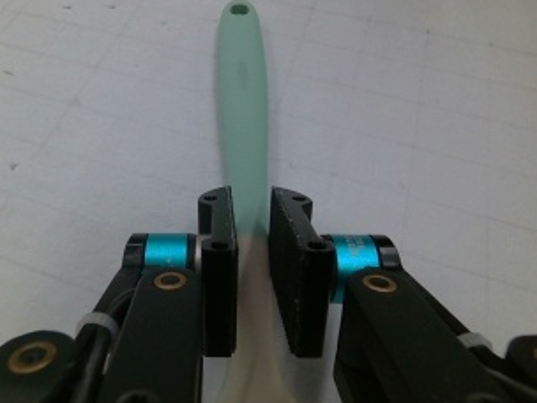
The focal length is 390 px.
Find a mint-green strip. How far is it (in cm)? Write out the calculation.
Location: (241, 60)
Edges: (219, 117), (267, 117)
Apparent size = 267 − 219 = 48 px
Actual size ≈ 1.6 cm
Distance from the camera = focal length × actual size ÷ apparent size = 390 × 1.6 ÷ 48 = 13.0 cm
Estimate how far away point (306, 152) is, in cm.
12.8
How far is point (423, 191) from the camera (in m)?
0.121
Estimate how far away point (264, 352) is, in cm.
8.6
